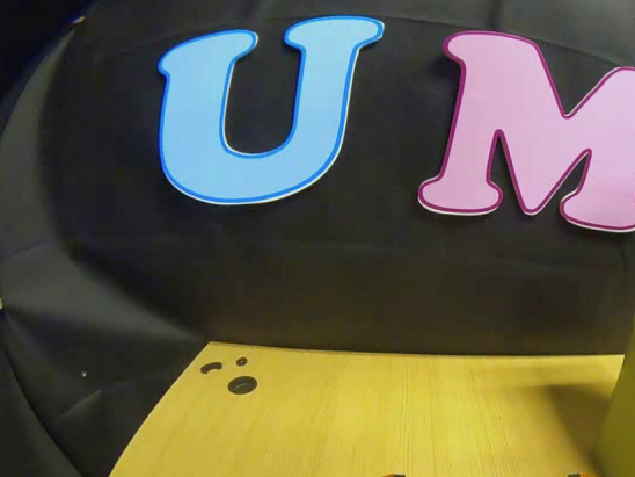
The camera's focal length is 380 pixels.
Input: Give the pixel coordinates of a wooden table.
Output: (x=440, y=421)
Input: Which is the far one, point (x=179, y=204) or point (x=286, y=122)?
Output: Point (x=179, y=204).
